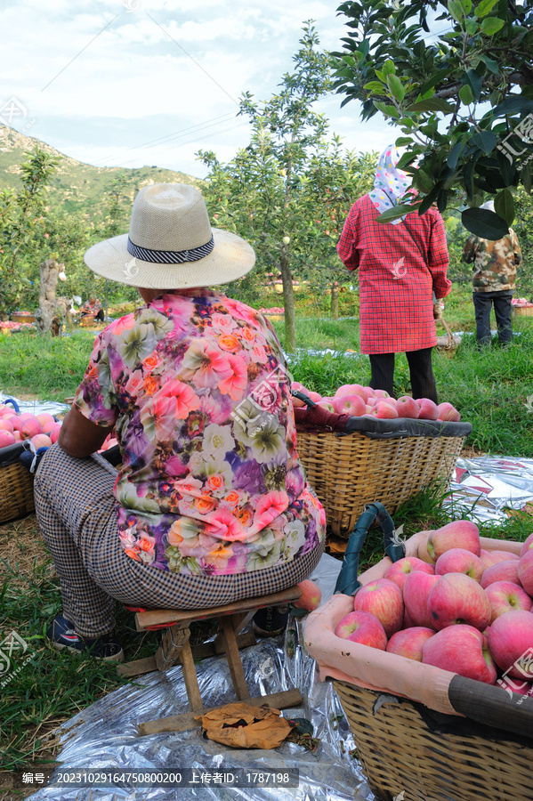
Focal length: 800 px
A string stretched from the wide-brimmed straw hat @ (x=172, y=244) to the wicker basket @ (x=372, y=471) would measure 0.9 m.
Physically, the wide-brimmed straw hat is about 0.3 m in length.
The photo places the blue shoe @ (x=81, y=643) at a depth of 1.8 m.
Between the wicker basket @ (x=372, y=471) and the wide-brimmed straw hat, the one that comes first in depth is the wide-brimmed straw hat.
